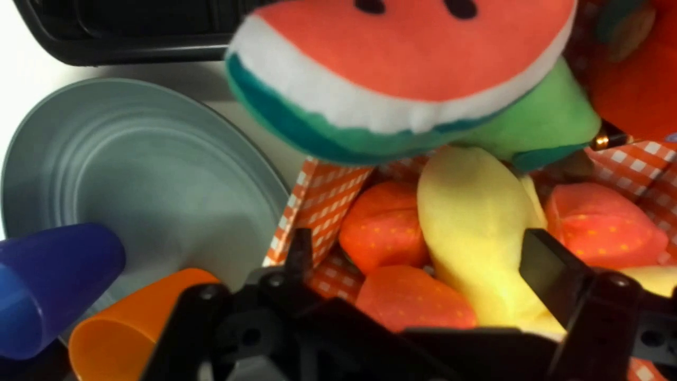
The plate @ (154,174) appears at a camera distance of 28.1cm.
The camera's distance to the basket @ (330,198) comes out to 17.7cm.
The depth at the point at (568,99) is 15.6cm.
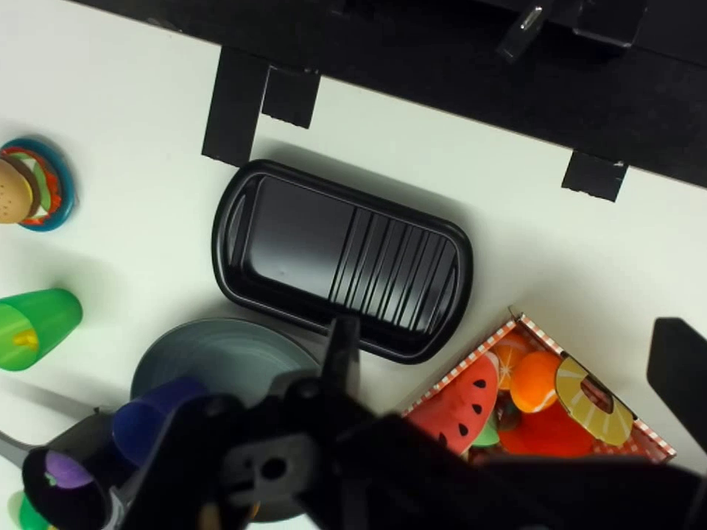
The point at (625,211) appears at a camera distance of 47.0cm.
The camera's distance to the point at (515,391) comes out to 46.0cm.
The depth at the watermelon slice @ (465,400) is 44.4cm.
